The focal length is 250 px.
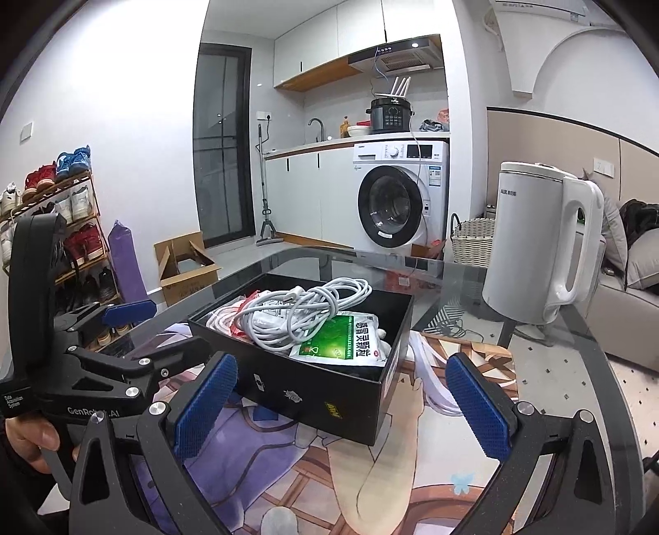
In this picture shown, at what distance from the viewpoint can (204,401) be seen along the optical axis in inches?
2.95

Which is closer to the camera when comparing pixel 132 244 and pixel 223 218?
pixel 132 244

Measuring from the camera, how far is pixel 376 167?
1339 millimetres

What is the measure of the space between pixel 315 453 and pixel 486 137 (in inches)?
73.78

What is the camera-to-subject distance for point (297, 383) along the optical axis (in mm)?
162

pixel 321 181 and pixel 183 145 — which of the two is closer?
pixel 183 145

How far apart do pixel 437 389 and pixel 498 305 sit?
0.206 m

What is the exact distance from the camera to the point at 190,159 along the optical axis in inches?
47.80

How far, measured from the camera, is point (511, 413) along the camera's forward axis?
6.1cm

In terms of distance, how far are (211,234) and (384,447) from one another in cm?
241.8

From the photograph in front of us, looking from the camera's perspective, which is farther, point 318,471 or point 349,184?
point 349,184

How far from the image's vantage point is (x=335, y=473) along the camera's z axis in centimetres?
14.3

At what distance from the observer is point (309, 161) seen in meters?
1.876

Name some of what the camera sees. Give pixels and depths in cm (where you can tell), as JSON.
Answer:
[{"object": "green sachet", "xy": [344, 340], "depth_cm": 20.0}, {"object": "coiled white cable", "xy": [305, 311]}]

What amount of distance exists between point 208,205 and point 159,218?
914 millimetres

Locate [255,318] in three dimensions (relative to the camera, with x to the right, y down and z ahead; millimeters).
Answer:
(-69, 27, 194)

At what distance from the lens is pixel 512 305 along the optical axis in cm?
31.4

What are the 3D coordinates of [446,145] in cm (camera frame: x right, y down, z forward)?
(56.3, -74.8, 112.4)
